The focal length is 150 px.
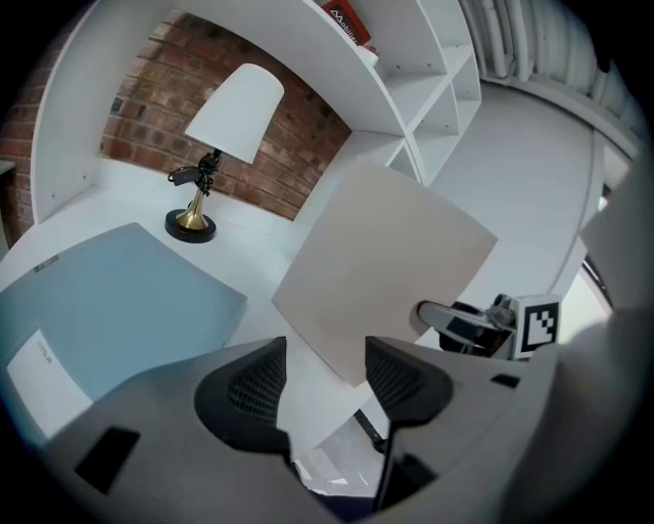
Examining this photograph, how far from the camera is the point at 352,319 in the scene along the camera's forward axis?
230mm

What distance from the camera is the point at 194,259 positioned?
0.261 meters

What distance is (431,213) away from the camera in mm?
173

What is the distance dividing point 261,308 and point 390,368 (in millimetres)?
270

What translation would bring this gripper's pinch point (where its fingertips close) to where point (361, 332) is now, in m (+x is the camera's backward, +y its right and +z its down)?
(-0.113, 0.046, 0.055)

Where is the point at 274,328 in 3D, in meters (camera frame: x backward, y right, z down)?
(-0.263, -0.095, 0.122)

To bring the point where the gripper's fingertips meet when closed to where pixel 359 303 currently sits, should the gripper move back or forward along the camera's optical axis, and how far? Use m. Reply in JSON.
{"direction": "forward", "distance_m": 0.114}

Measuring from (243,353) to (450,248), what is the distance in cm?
22.9

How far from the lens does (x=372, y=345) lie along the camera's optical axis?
0.281 ft

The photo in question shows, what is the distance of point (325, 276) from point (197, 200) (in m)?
0.339

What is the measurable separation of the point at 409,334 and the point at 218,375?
0.728ft

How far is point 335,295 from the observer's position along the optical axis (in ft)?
0.795

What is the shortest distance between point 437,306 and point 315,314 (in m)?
0.189

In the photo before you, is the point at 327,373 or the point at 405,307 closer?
the point at 405,307

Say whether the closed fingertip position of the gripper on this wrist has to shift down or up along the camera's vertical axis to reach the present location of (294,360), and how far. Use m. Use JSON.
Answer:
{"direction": "down", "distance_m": 0.113}

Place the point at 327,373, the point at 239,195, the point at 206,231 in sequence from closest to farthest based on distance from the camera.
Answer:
the point at 327,373
the point at 206,231
the point at 239,195

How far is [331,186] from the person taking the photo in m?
0.487

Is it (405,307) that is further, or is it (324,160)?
(324,160)

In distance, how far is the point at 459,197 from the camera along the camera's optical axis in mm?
688

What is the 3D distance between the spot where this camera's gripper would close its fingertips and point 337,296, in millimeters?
131

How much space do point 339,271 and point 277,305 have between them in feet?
0.512

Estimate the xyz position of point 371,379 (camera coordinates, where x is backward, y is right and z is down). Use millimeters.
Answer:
(-85, 30, 77)

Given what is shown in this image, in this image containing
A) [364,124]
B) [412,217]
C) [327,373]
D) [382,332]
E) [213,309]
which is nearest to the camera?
[213,309]

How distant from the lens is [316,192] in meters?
0.535

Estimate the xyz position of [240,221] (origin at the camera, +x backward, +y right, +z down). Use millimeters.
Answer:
(-483, -293, -138)

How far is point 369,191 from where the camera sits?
0.212m

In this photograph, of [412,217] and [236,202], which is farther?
[236,202]
